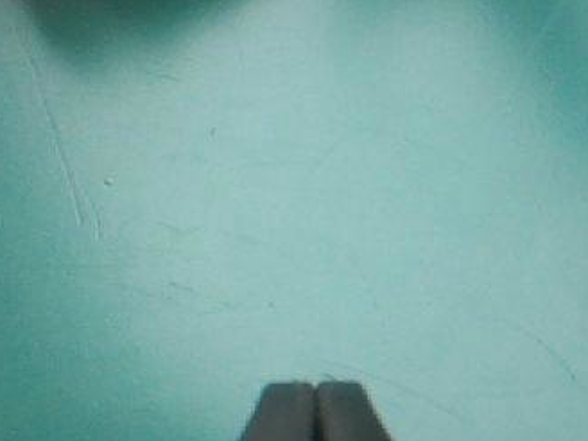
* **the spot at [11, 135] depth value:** 31 cm
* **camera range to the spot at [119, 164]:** 31 cm
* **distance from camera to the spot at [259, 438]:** 10 cm
